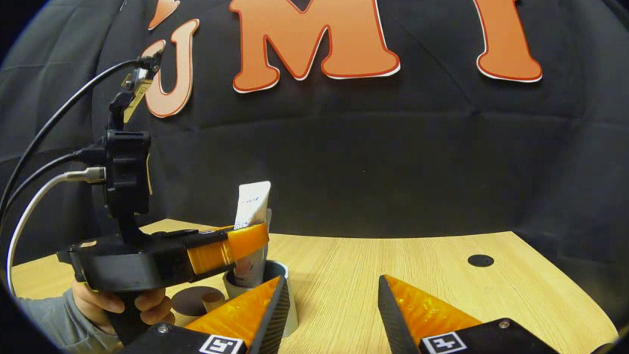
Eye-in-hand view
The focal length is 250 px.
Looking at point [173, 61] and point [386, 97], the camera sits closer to point [386, 97].
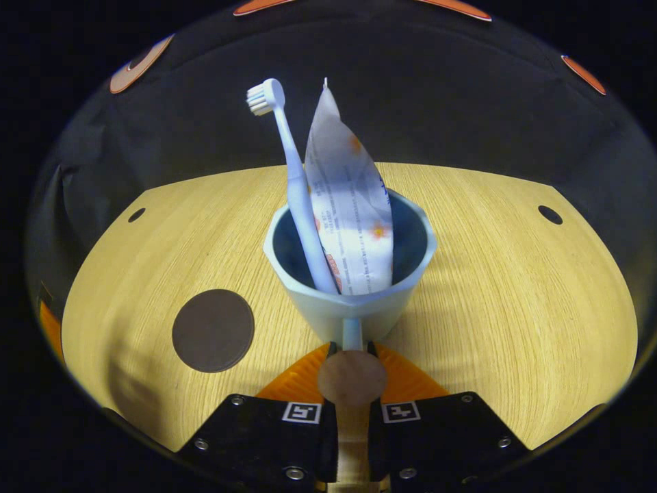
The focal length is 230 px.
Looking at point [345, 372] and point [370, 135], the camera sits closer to point [345, 372].
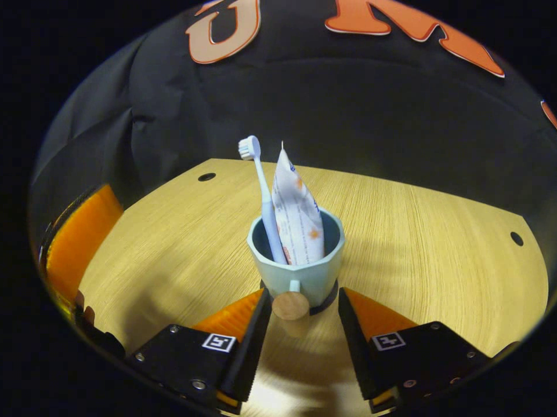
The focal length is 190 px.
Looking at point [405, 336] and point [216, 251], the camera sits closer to point [405, 336].
